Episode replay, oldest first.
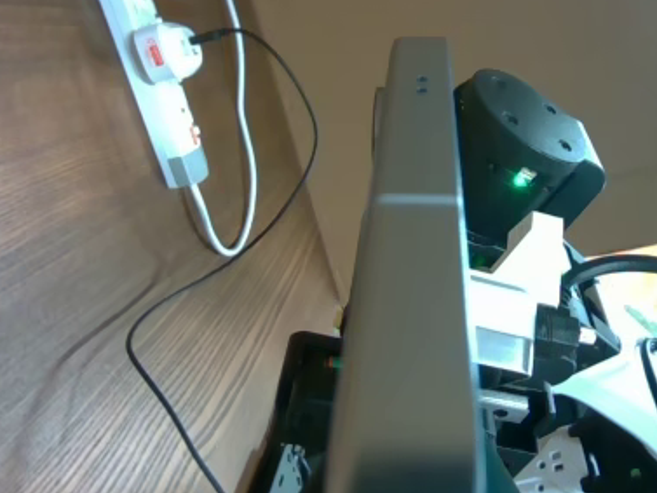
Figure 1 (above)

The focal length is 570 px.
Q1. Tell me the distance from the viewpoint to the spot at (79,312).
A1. 434 millimeters

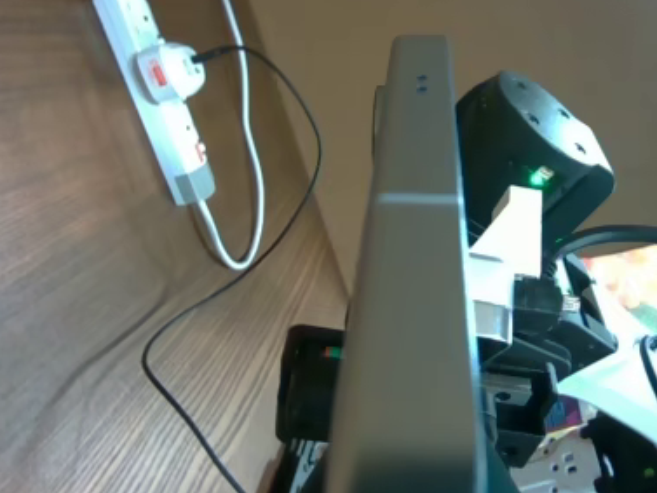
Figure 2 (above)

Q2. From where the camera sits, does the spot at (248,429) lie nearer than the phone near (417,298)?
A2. no

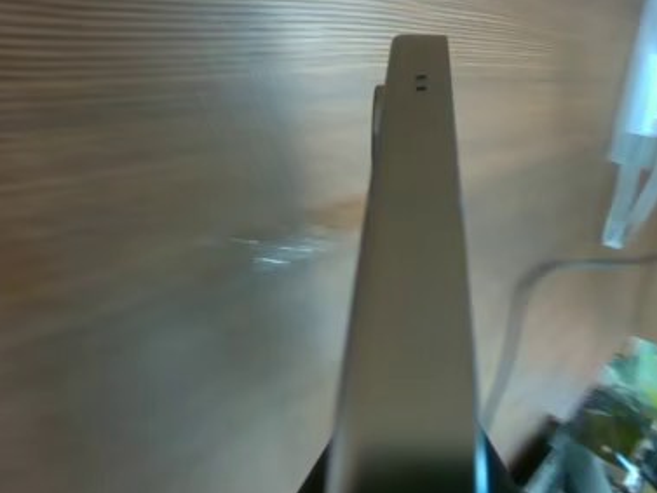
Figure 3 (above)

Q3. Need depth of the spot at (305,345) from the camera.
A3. 239 millimeters

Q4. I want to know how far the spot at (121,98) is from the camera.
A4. 149 millimeters

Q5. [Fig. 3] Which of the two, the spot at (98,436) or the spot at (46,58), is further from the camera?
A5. the spot at (98,436)

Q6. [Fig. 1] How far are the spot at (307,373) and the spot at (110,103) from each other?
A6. 389 millimeters

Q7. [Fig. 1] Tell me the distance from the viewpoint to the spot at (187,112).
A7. 580 millimeters

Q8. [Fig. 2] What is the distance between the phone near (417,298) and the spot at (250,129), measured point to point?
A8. 730 millimeters

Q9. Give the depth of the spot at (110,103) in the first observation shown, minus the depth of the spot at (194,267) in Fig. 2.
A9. -80 millimeters

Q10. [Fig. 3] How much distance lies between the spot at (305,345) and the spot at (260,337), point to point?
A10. 28 millimeters

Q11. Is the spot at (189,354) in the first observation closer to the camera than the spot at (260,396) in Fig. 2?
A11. yes

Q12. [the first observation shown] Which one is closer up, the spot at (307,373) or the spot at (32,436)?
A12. the spot at (307,373)

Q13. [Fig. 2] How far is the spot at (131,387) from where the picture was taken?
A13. 470 millimeters

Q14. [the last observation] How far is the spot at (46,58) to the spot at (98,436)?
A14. 108 millimeters

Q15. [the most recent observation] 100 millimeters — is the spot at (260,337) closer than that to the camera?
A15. no

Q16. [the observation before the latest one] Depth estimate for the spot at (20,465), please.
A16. 367 millimeters

